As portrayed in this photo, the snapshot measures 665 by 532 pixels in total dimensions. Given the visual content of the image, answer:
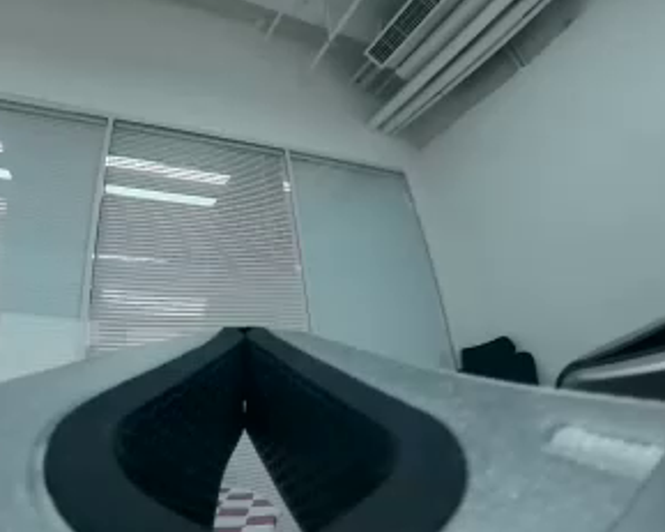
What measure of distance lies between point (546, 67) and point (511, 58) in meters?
0.32

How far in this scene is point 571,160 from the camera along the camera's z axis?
205.2 centimetres

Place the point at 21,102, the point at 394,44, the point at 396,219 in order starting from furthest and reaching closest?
the point at 396,219
the point at 394,44
the point at 21,102

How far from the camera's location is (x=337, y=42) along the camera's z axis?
2.66 meters

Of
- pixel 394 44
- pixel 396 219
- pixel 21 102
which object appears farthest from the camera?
pixel 396 219

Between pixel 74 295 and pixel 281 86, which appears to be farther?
pixel 281 86

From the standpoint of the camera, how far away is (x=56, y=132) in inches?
50.98

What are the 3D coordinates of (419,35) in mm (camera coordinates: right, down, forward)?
(675, -1523, 2058)

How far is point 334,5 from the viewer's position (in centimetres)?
217.7

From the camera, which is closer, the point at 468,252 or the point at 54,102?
the point at 54,102

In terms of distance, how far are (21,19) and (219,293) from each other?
209.0 cm

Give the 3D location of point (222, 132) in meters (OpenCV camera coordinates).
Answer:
(-0.639, -0.771, 1.854)

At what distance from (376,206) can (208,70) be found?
1518 millimetres

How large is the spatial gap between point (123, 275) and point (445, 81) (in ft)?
8.12

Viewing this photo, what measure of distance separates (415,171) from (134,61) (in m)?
2.33

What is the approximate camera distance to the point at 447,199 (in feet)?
9.12

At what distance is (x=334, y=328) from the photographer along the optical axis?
1.98 m

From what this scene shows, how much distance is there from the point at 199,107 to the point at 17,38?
1236 mm

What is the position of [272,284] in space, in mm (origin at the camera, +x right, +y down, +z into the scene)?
(-306, 101, 1826)

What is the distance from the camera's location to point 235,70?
2.10m

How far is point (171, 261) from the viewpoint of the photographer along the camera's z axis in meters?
1.53

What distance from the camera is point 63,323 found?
46.62 inches

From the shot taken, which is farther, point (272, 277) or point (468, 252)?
point (468, 252)
